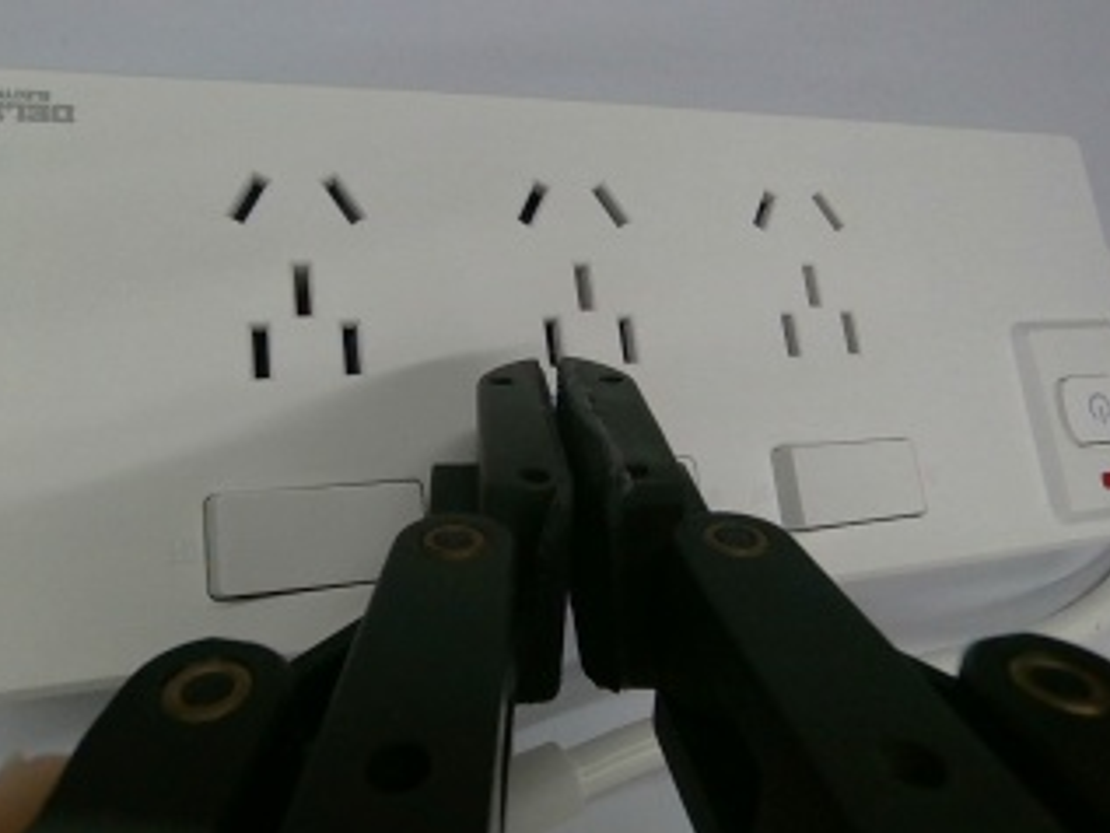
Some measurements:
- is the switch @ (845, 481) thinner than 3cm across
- yes
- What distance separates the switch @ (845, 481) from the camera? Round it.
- It's 13cm away.
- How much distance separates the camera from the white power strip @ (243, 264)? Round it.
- Roughly 11cm from the viewpoint.
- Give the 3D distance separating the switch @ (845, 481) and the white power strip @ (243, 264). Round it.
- approx 10cm
